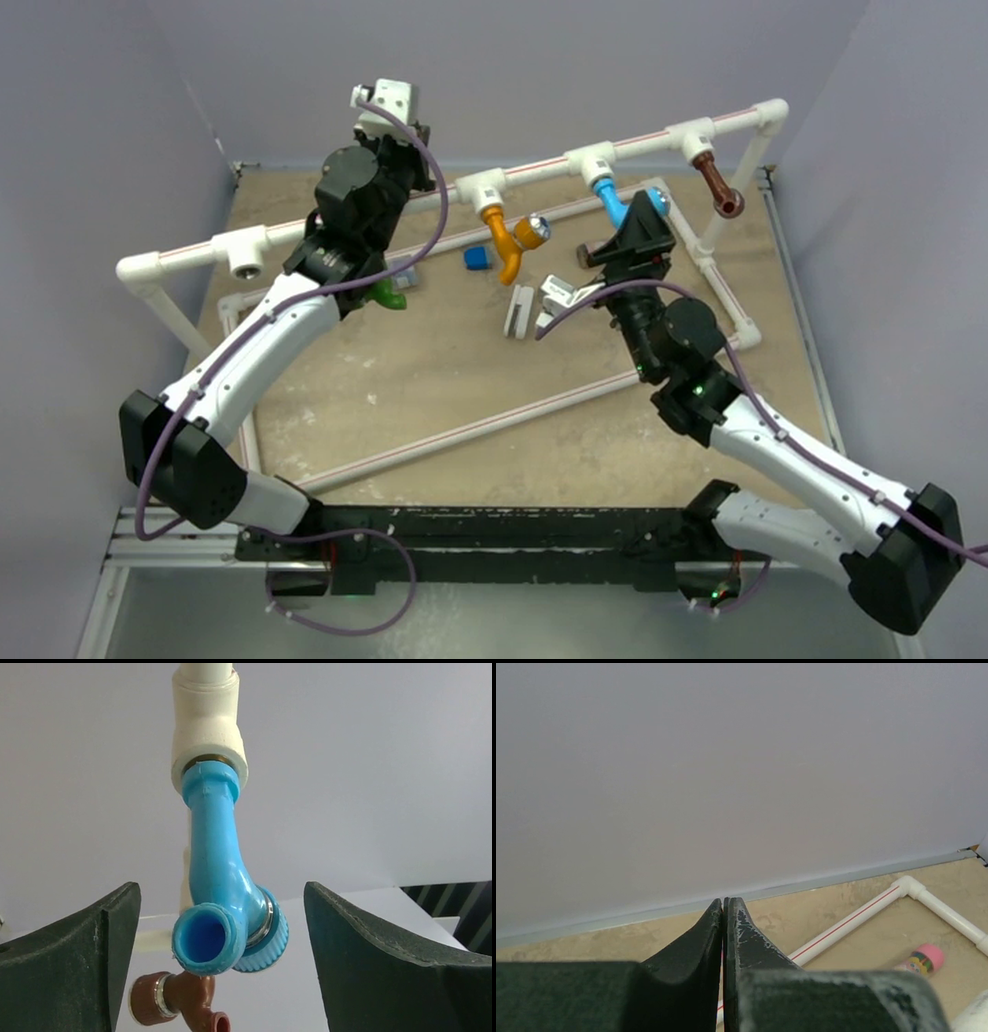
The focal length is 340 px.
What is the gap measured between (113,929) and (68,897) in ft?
2.056

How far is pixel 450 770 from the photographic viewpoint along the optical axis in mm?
673

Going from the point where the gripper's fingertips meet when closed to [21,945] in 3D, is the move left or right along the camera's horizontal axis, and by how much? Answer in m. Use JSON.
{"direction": "left", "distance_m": 0.041}

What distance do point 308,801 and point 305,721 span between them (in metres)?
0.151

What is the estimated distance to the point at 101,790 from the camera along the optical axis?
1.801ft

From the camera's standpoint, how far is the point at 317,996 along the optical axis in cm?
60.7

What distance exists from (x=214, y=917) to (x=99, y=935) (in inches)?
1.37

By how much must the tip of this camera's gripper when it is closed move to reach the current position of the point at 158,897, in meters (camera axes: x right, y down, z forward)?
(-0.175, 0.088, 0.549)

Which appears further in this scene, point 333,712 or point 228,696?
point 333,712

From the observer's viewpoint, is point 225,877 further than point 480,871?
No

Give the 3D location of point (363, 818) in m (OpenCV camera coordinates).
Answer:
(0.239, -0.059, 0.698)

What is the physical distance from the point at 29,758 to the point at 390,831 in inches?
27.25

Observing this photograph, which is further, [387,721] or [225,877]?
[387,721]

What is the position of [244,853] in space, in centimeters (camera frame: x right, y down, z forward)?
(-0.4, 1.3, 68.5)

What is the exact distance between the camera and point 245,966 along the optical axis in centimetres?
14.4

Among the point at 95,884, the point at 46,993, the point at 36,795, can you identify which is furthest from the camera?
the point at 95,884

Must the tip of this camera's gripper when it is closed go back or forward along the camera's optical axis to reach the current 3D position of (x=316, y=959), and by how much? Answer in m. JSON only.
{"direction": "back", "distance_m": 0.019}

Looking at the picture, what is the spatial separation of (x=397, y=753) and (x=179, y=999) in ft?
1.900

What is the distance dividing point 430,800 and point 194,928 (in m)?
0.734

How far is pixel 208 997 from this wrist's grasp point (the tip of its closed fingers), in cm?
12.0

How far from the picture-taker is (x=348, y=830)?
706 mm

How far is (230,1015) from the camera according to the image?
56.3 cm

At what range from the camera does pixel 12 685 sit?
44.1 centimetres

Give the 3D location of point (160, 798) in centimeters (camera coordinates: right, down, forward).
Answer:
(-15.2, -8.6, 58.2)

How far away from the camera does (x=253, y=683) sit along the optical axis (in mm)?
503

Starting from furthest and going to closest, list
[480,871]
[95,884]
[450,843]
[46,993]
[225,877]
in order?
[480,871] → [450,843] → [95,884] → [225,877] → [46,993]

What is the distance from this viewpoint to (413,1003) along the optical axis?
0.212ft
